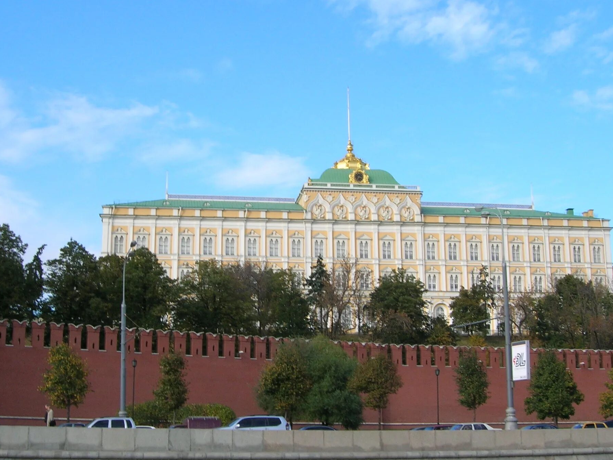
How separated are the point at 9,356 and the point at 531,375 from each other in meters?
25.2

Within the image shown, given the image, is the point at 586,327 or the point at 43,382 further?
the point at 586,327

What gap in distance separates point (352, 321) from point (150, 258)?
21.8 metres

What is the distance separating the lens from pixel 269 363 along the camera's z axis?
43.9 m

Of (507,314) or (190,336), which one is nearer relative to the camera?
(507,314)

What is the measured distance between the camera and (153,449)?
19.9 metres

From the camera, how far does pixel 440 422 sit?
46479 mm

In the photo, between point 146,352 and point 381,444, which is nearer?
point 381,444

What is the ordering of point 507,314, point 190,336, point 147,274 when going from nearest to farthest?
point 507,314 < point 190,336 < point 147,274

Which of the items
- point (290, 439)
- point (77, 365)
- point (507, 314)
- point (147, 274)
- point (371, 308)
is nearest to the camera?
point (290, 439)

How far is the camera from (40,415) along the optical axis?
39016 millimetres

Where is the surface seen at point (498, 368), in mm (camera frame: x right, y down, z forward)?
(10000, 7216, 49765)

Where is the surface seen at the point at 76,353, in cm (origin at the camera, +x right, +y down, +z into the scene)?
(-1001, 538, 4042)

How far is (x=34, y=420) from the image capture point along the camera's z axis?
127 feet

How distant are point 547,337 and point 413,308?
31.7ft

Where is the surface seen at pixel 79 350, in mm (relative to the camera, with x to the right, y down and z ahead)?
(-10107, 5351, 41326)

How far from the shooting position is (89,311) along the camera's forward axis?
1978 inches

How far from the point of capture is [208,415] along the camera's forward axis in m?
38.4

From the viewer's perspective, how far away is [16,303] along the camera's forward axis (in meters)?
47.9

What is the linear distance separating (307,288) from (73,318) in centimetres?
2685

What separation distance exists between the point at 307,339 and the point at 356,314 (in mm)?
22494

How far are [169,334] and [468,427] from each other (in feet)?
52.1

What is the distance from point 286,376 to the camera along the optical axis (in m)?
39.4
